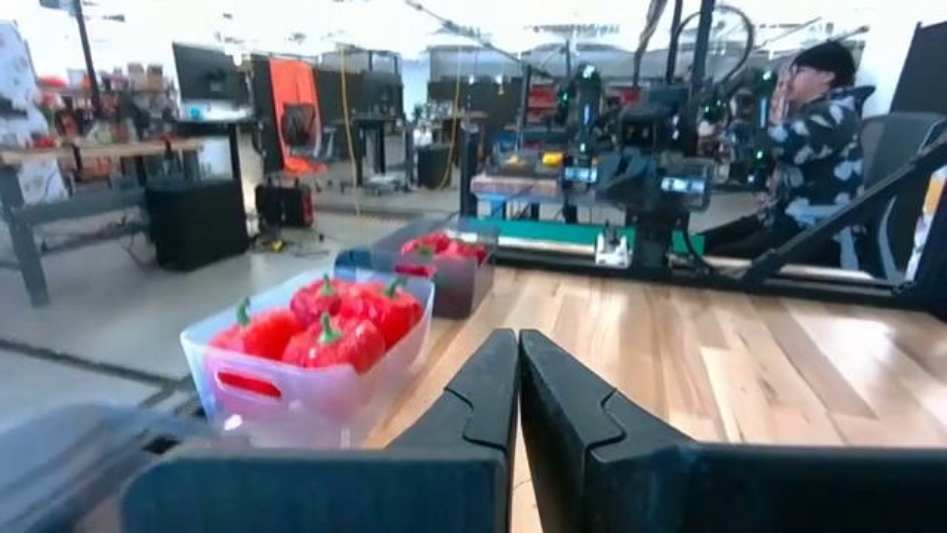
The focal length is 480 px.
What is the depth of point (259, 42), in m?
4.064
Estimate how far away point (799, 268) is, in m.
0.730
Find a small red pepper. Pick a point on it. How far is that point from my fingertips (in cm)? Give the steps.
Where the fingertips would meet: at (521, 354), depth ≈ 11.0 cm
Small red pepper: at (344, 341), depth ≈ 34.9 cm
Ahead = object depth - fingertip depth = 34.9 - 11.0 = 23.9 cm
Right of the fingertips ≈ -10.7 cm
Down from the fingertips ≈ 3.2 cm
Distance = √(ahead² + right² + down²) = √(23.9² + (-10.7)² + 3.2²) = 26.4 cm
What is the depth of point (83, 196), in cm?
313.5
